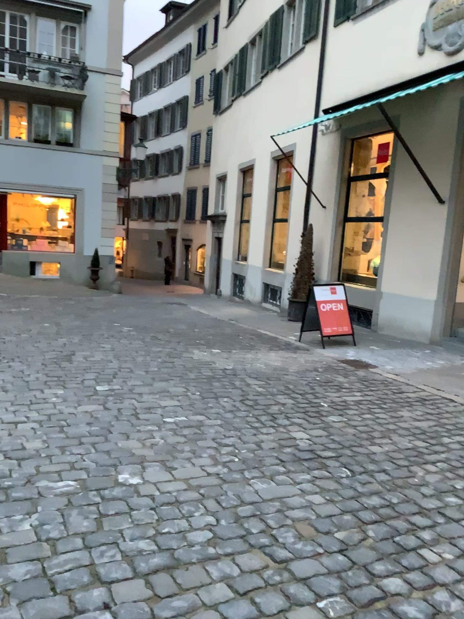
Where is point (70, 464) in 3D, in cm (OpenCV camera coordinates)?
(-90, 91, 287)

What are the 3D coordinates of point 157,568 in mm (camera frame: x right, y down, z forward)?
(-293, 1052, 2025)

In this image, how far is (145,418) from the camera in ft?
12.4

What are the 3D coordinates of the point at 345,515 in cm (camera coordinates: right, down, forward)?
(58, 108, 260)

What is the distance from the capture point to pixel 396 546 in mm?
2352

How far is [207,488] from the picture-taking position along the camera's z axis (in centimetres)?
276

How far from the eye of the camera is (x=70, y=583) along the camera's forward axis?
1.89 m

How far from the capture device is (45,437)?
127 inches

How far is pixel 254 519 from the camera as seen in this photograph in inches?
97.5

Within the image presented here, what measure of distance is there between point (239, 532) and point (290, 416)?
1.88 m

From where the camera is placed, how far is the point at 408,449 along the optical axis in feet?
11.9

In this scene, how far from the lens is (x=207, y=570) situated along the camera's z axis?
2.05 meters

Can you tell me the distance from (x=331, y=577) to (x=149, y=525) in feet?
2.71

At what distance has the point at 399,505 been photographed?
109 inches

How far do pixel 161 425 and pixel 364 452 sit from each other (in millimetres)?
1433
